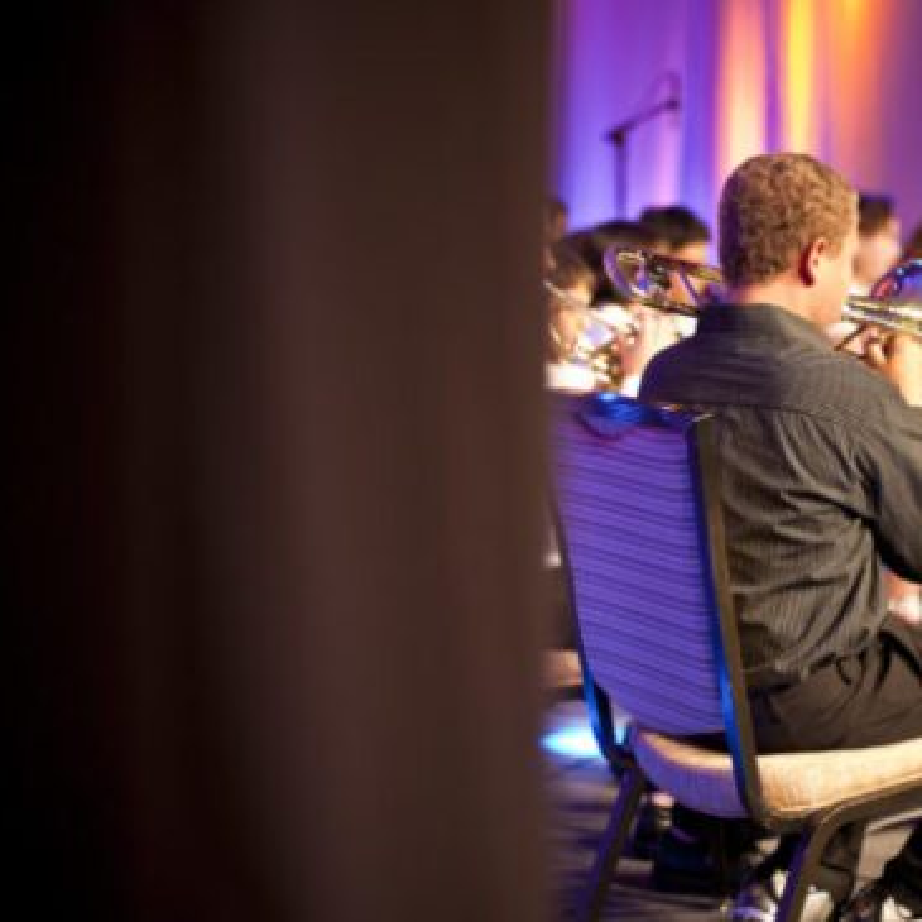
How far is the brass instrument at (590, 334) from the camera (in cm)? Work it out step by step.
Edge pixels: (586, 285), (586, 391)
Physical size ~ 28.7 cm
Size in the image = 391 - 285 = 106 px
Focal length ~ 1390 px
Distance = focal length * physical size / size in the image = 1390 * 28.7 / 106 = 376.3 cm
